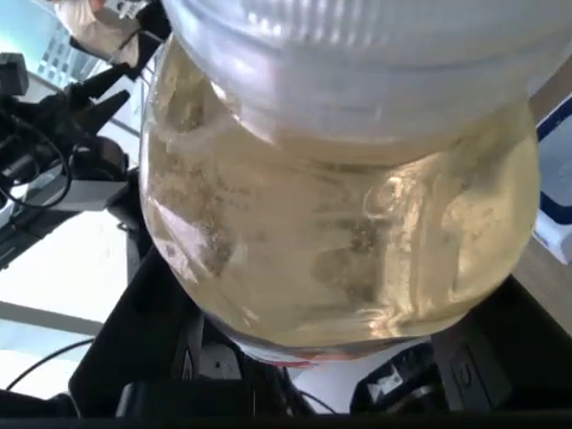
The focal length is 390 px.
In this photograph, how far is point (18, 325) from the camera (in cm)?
170.4

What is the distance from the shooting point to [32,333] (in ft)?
5.75

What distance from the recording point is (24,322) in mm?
1722

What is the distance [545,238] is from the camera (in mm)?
318

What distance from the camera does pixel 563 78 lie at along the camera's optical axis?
0.41 metres

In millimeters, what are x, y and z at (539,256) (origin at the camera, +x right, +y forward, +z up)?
(221, 348, -37)

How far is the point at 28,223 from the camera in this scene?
447 millimetres

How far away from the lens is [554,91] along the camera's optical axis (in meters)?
0.41

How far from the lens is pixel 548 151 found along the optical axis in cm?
32.4

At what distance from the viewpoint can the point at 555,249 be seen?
32.3cm

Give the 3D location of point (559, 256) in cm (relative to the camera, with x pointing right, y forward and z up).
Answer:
(22.6, 32.9, -3.5)
